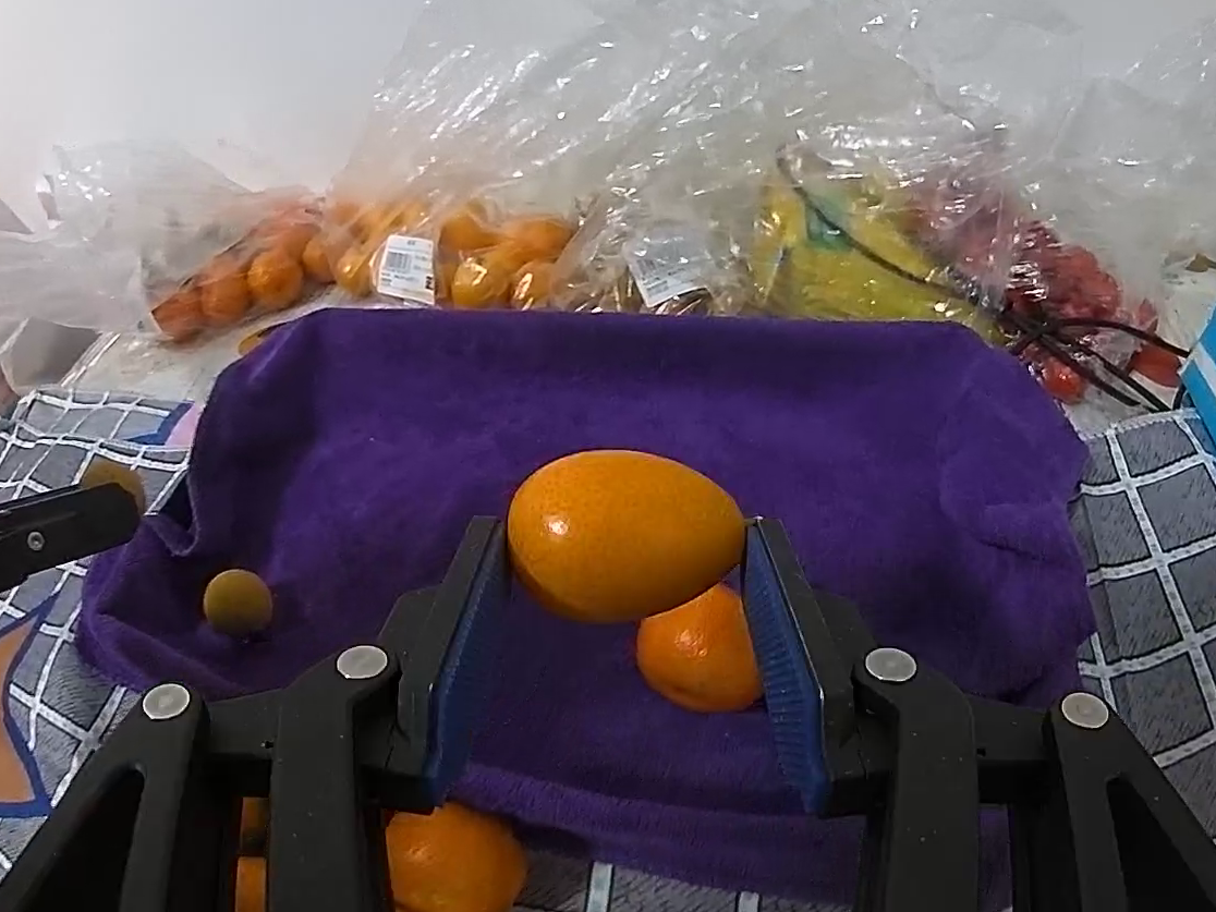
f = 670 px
Do you think the small fruit at pixel (459, 865) or the oval orange-yellow citrus at pixel (616, 536) is closer to the camera?
1: the oval orange-yellow citrus
2: the small fruit
Answer:
1
Test: the oval orange-yellow citrus at pixel (616, 536) width greater than 60 millimetres?
1: No
2: Yes
Answer:
1
